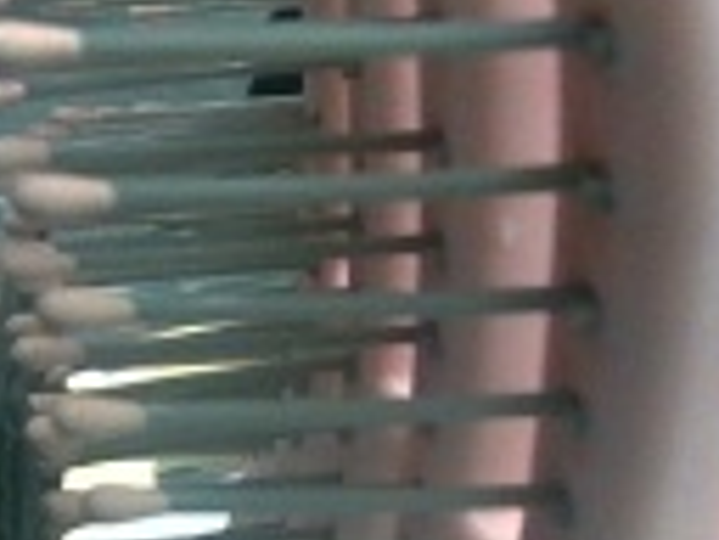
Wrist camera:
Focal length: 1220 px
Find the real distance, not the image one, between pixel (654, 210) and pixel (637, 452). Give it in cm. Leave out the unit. 1.2
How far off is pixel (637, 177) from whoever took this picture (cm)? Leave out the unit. 5.7
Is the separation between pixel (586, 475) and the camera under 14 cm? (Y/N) Y
